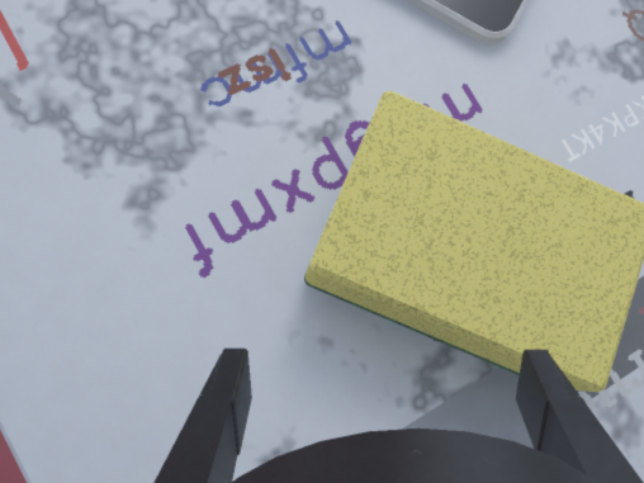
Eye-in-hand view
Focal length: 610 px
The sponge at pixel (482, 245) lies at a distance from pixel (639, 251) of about 56 millimeters.
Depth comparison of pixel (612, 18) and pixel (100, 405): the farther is pixel (612, 18).
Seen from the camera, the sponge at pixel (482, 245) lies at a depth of 198 millimeters.
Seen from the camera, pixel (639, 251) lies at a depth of 203 millimeters.
